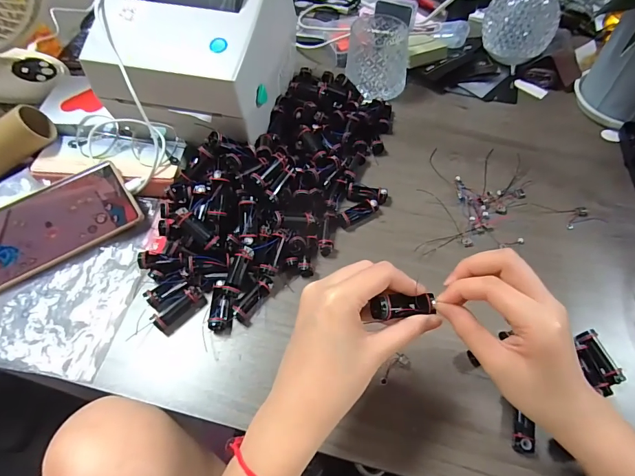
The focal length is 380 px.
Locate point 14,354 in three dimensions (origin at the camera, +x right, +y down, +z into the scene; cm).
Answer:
(-27.1, 10.5, 37.1)

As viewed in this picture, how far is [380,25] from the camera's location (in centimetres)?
54.0

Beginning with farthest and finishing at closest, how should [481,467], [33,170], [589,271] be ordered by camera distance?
[33,170] > [589,271] > [481,467]

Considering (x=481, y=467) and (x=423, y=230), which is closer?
(x=481, y=467)

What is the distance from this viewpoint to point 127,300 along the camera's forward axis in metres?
0.397

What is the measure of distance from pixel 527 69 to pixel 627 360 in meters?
0.433

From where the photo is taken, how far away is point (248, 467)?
0.231 metres

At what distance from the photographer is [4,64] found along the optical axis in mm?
520

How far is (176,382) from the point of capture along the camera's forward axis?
0.355 meters

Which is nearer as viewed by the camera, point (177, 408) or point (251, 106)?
point (177, 408)

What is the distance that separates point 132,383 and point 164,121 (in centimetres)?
27.4

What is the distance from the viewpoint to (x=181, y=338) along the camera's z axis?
37.9 cm

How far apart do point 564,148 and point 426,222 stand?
9.26 inches

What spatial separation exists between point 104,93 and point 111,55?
4.9cm

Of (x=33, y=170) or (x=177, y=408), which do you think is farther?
(x=33, y=170)

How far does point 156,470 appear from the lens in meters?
0.286

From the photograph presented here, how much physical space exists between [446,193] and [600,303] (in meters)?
0.197

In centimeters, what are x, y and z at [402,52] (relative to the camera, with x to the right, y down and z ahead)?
(11.7, -25.1, 51.1)

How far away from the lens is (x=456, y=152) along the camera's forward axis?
49.0 cm

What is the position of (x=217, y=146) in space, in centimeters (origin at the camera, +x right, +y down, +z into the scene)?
(-10.3, -9.6, 41.4)

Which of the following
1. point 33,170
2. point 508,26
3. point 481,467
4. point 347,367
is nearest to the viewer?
point 347,367

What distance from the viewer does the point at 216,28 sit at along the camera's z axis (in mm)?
403

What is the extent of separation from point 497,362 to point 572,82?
1.660 ft
